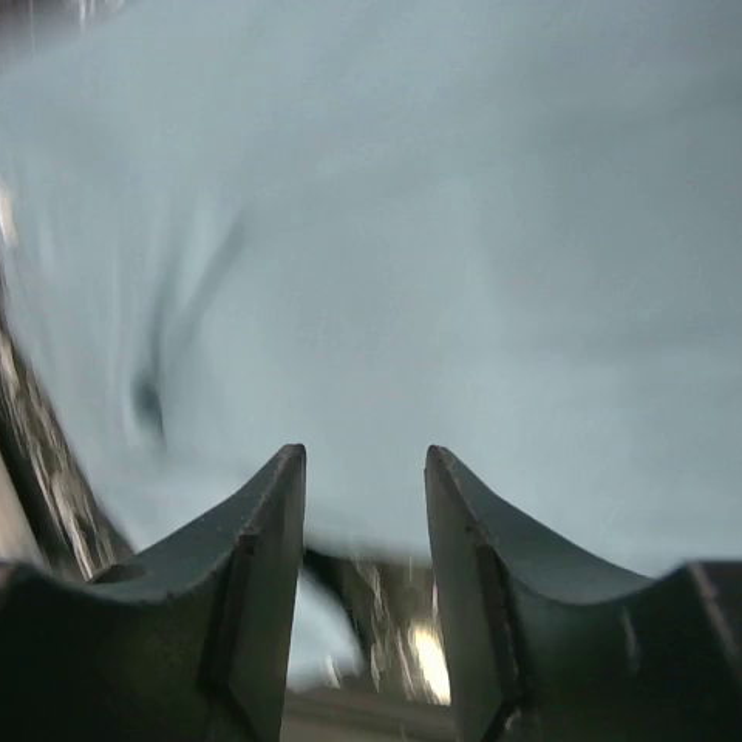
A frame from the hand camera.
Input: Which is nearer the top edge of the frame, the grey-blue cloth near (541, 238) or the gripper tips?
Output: the grey-blue cloth near (541, 238)
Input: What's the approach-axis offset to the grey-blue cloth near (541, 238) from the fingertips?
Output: 144 mm
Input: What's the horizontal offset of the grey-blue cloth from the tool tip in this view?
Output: right by 80 mm
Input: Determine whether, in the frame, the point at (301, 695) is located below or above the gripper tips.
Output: below
